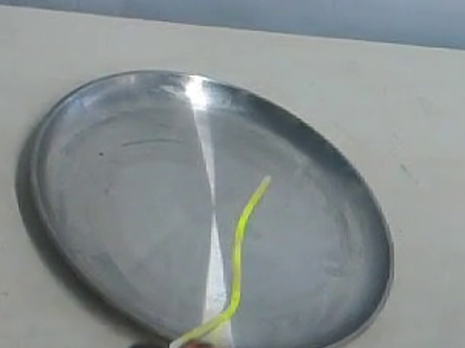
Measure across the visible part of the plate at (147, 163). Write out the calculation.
True size: about 25.1 cm
Edge pixels: (51, 111), (369, 322)
Apparent size = sqrt((369 - 51)^2 + (322 - 111)^2) = 382 px
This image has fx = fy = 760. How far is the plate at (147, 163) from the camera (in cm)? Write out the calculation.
Distance = focal length * true size / apparent size = 760 * 25.1 / 382 = 49.9 cm
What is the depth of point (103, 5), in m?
0.78
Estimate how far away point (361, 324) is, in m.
0.47
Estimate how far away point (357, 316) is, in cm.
48.3
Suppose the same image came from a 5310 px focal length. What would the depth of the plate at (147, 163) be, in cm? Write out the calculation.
Distance = focal length * true size / apparent size = 5310 * 25.1 / 382 = 348.9 cm
